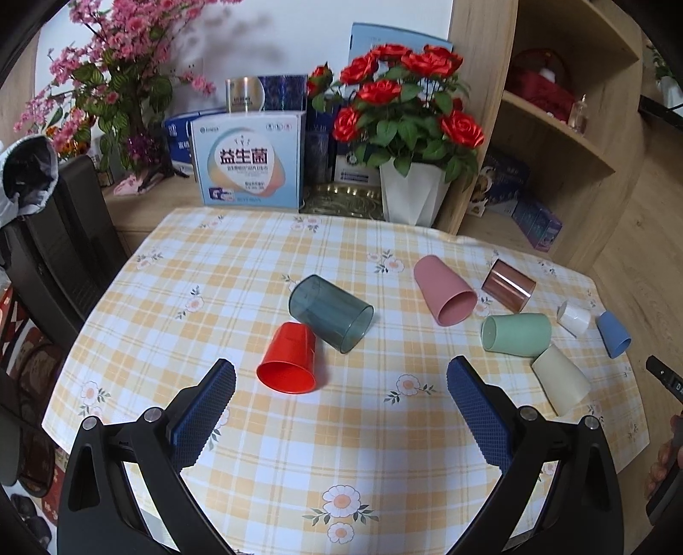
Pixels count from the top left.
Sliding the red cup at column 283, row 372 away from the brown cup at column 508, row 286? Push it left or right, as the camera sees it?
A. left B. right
A.
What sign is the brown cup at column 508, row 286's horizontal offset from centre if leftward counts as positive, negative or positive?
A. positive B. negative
B.
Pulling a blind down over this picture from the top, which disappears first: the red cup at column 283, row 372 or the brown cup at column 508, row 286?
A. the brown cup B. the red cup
A.
